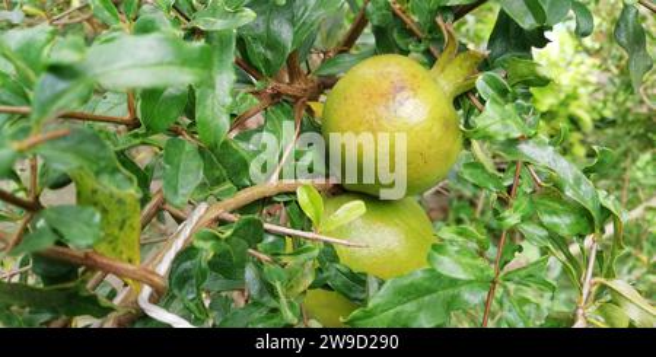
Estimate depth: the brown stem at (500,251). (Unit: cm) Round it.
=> 51
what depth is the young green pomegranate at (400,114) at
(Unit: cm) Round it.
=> 54
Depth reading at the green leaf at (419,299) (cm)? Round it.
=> 48
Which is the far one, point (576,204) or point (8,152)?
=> point (576,204)
